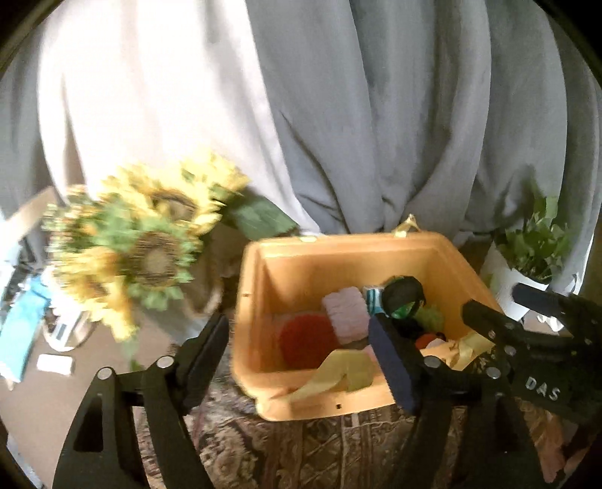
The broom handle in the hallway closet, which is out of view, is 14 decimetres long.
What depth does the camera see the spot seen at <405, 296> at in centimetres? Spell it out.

twenty-seven centimetres

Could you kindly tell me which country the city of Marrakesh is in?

Marrakesh is in Morocco.

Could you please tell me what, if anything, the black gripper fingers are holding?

The black gripper fingers don't appear to be holding anything.

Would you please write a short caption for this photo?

An orange bin of colourful items sits in front of grey and white curtains, with sunflowers to one side.

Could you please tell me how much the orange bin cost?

I'm sorry, but the photo doesn't show what the bin cost.

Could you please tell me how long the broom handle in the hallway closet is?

The broom handle is 14 decimetres long.

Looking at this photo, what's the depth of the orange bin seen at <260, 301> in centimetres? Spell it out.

twenty-four centimetres

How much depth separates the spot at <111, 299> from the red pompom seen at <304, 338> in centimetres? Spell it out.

fourteen centimetres

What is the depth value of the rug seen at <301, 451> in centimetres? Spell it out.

twenty centimetres

